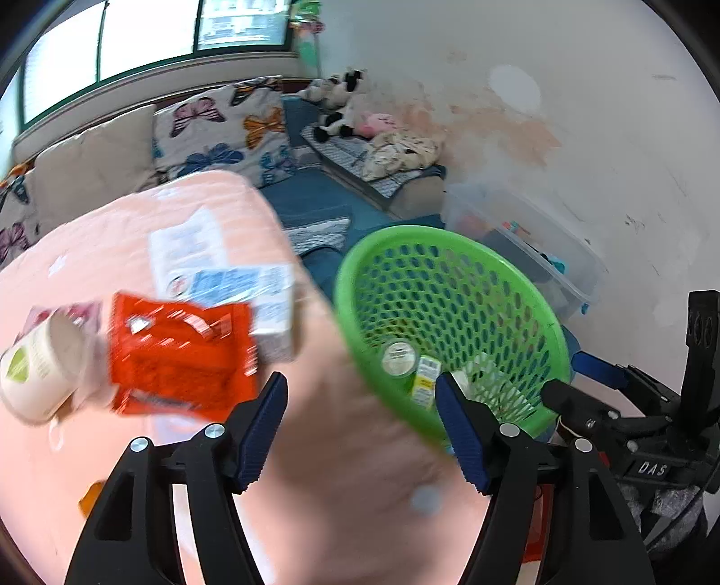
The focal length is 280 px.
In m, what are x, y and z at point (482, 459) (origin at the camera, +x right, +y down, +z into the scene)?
(0.036, 0.045, 0.066)

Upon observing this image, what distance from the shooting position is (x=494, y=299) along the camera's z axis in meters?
0.36

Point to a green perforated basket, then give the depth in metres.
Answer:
(450, 293), 0.392 metres

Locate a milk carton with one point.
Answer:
(252, 293)

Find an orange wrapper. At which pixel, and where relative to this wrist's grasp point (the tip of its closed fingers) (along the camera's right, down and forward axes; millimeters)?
[179,355], offset (-107, -5, 9)

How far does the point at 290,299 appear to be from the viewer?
18.5 centimetres

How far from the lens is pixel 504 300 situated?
0.35 metres

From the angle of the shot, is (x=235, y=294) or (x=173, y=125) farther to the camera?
(x=173, y=125)

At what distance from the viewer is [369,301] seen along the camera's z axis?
36.0cm

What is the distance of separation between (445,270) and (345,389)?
24.7 centimetres

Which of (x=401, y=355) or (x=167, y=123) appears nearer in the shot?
(x=401, y=355)

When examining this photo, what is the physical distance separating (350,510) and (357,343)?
0.12m

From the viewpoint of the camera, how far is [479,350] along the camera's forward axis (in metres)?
0.40

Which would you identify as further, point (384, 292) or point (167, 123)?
point (167, 123)

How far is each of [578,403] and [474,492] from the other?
0.10 m

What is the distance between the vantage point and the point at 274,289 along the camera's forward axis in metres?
0.19

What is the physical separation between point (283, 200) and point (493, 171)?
757 millimetres

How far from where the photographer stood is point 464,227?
0.62m

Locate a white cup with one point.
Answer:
(40, 365)

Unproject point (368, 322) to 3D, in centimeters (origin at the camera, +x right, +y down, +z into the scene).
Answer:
(1.4, 2.4, 40.2)

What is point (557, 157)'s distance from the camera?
0.56m
